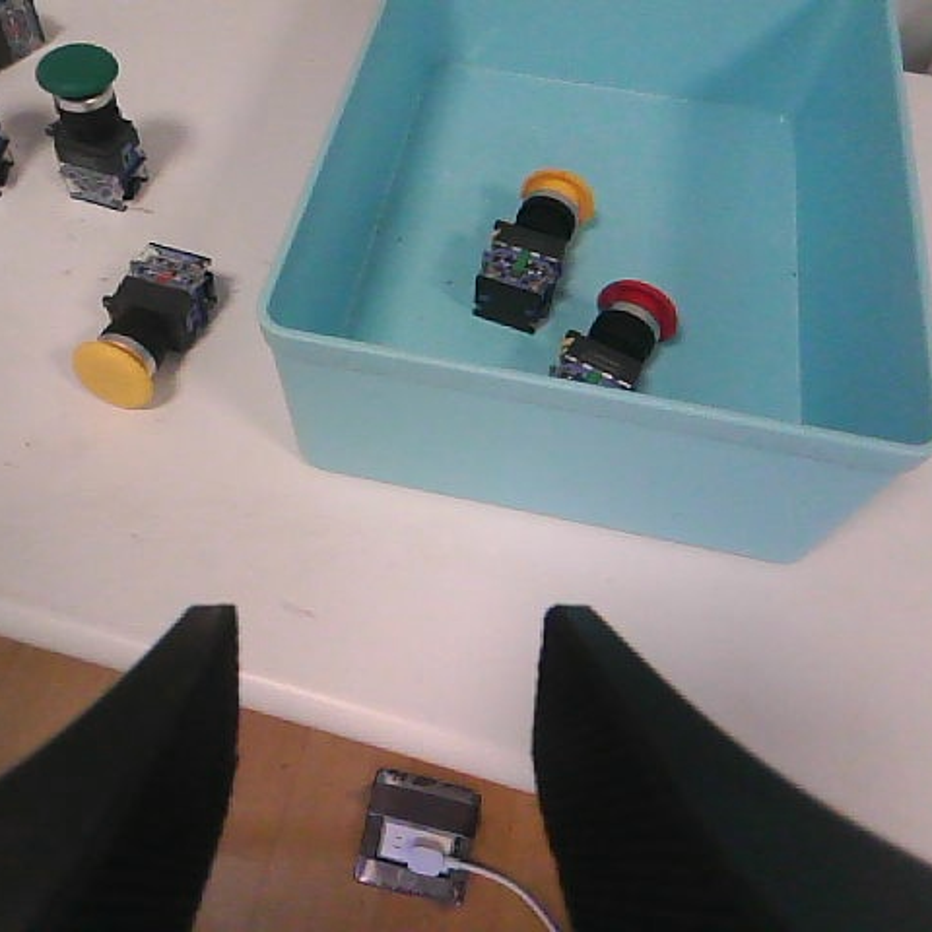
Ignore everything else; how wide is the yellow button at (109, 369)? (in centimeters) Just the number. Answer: 3.7
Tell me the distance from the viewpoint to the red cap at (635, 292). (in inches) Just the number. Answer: 17.3
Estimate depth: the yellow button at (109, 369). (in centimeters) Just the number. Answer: 42.2
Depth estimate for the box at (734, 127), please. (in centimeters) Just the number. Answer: 55.5
